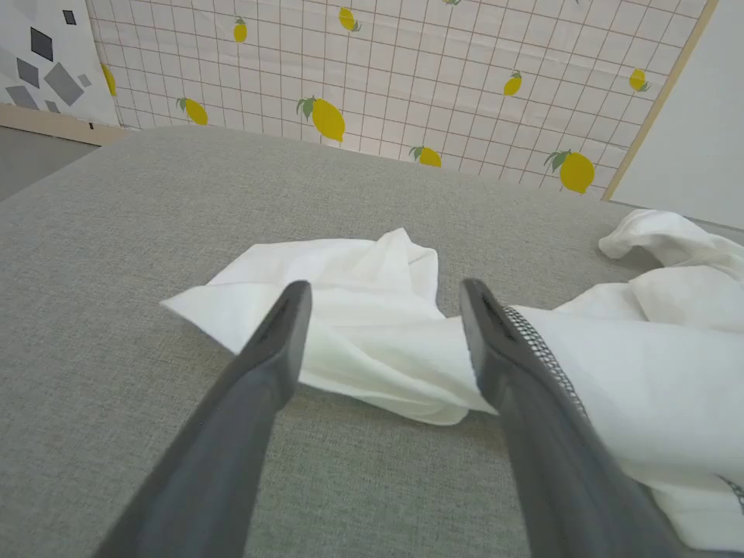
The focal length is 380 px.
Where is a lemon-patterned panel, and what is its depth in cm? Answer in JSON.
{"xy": [340, 77], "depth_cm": 82.8}
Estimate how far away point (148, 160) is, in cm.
34.1
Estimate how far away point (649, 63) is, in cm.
70.9
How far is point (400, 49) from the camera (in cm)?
77.5
